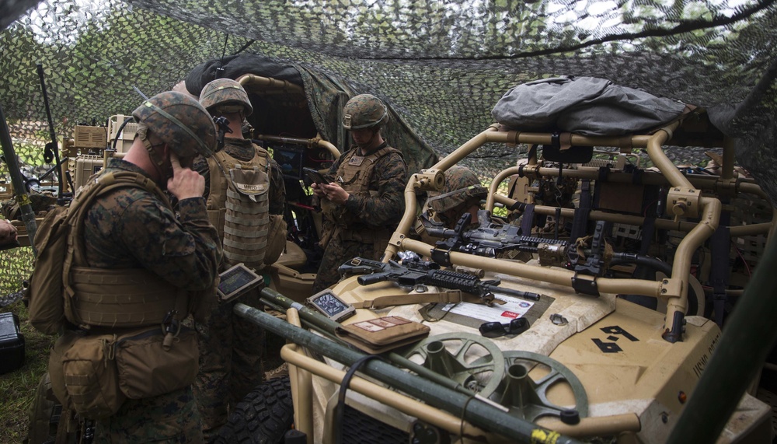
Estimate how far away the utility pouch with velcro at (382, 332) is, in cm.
209.0
